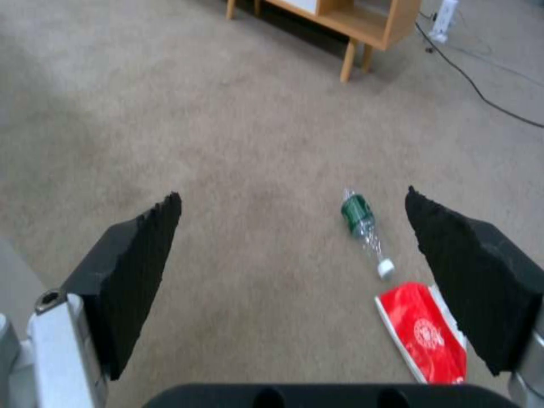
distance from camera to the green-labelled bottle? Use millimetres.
I'd say 607 mm.
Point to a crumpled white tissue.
I'd need a view that shows the crumpled white tissue, and this one doesn't.
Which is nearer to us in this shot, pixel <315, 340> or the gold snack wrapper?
I can't find the gold snack wrapper in this picture.
